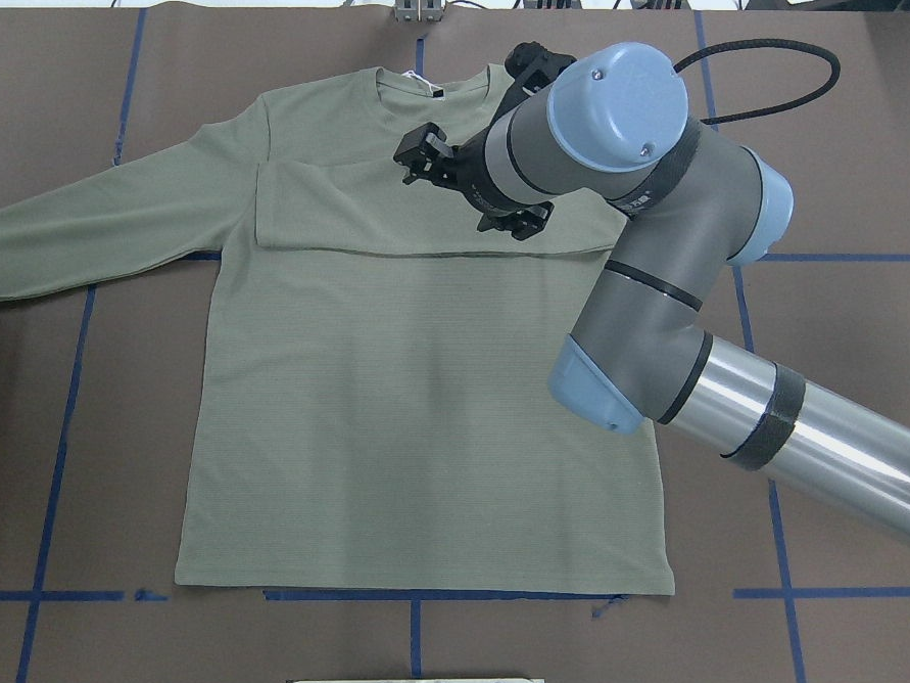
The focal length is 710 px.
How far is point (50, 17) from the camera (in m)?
1.027
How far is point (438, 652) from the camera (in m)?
0.737
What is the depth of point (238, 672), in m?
0.730
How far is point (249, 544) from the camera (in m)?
0.770
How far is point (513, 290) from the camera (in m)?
0.870
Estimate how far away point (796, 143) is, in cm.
96.9
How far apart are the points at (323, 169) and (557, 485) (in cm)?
49.4
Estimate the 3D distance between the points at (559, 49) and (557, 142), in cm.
63.5
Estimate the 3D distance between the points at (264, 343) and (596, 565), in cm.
45.5
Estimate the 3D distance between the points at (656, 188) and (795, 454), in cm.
20.2
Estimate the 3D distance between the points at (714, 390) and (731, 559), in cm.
37.2
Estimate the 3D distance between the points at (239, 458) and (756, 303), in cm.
64.8
